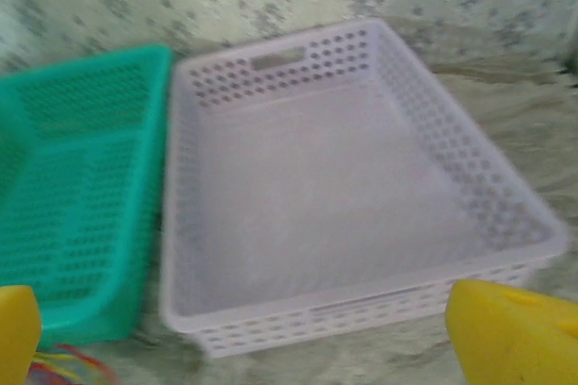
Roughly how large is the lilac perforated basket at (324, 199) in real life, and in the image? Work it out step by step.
Physical span ≈ 25.6 cm
Opposite edges: (164, 213), (496, 147)
Span in pixels = √((496 − 164)² + (213 − 147)²) = 338 px
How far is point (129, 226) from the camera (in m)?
0.294
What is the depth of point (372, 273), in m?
0.338
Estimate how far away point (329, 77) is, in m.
0.527
